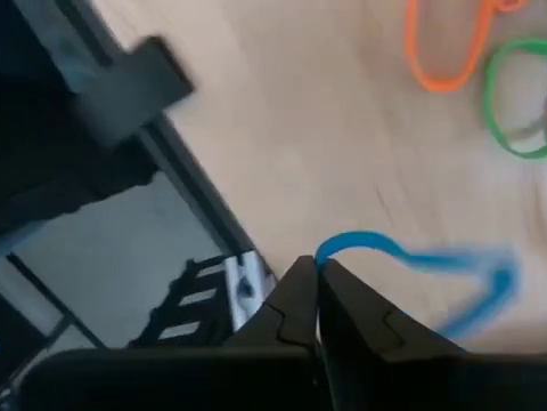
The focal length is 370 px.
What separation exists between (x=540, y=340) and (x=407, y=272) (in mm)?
72

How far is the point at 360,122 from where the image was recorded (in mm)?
137

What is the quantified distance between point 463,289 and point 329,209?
7.2 centimetres

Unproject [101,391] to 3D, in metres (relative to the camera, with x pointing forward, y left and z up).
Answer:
(0.035, 0.016, -0.018)

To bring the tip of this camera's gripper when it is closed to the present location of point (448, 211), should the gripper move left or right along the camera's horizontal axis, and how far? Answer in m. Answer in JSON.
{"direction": "right", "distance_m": 0.057}

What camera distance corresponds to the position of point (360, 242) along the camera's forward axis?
165mm

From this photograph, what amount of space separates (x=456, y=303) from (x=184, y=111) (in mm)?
149

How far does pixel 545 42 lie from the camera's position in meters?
0.10

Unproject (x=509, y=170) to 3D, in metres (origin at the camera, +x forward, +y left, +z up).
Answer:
(0.131, -0.086, 0.013)

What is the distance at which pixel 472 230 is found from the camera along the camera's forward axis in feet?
0.48

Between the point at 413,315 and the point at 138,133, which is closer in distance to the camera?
the point at 138,133

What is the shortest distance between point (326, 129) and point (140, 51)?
2.96 inches

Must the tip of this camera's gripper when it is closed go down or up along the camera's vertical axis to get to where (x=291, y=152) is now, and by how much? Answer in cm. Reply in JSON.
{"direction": "up", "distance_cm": 4.0}

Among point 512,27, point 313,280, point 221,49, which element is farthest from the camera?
point 221,49

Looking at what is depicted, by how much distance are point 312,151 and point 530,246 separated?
0.10m

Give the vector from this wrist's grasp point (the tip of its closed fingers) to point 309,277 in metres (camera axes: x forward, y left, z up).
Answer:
(-0.020, 0.005, 0.002)

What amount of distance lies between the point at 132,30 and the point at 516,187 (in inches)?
6.15

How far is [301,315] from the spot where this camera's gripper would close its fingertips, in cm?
4.1

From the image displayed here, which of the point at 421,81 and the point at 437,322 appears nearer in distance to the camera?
the point at 421,81

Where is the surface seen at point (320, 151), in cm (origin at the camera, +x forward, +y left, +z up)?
(14.7, -1.9, 2.2)

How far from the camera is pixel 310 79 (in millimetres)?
134

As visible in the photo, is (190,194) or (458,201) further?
(190,194)

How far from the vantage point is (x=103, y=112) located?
15.4cm

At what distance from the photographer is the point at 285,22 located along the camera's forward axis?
12.6cm

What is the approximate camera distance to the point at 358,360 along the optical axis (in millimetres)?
68

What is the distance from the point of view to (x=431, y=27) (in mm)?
115

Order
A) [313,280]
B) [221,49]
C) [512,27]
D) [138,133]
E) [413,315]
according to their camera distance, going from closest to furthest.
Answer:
[313,280]
[512,27]
[221,49]
[138,133]
[413,315]
